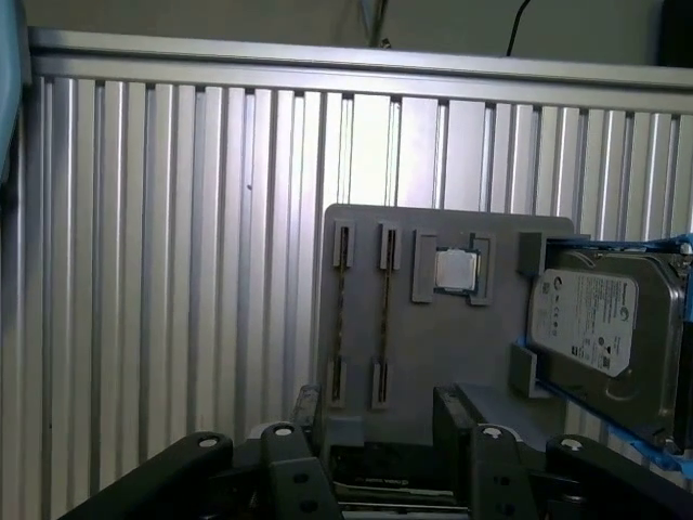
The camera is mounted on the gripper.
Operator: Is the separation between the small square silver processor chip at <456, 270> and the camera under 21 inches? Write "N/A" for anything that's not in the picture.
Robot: yes
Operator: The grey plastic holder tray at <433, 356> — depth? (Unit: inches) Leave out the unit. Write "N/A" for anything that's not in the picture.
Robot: 13.9
